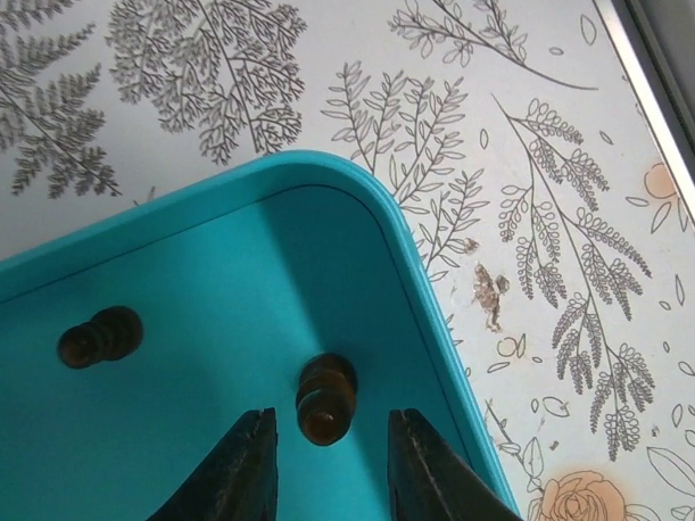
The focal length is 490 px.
Can you tell how far point (325,246) is from the camera? Answer in a sentence.
I'd estimate 5.8 inches.
What's the range from the camera to point (509,279)? Answer in a sentence.
The camera is 5.9 inches from point (509,279).
What's the z-distance of point (205,291) from the camera? Tell me briefly.
About 5.8 inches from the camera.
What's the depth to point (510,32)? Tell me briefly.
Roughly 5.9 inches.
What's the as-the-crow-flies distance from point (205,291) to point (325,246)? Tell me briefly.
1.5 inches
What's the distance between point (509,279) and point (127,374)? Answer in a sentence.
I'd say 4.7 inches.
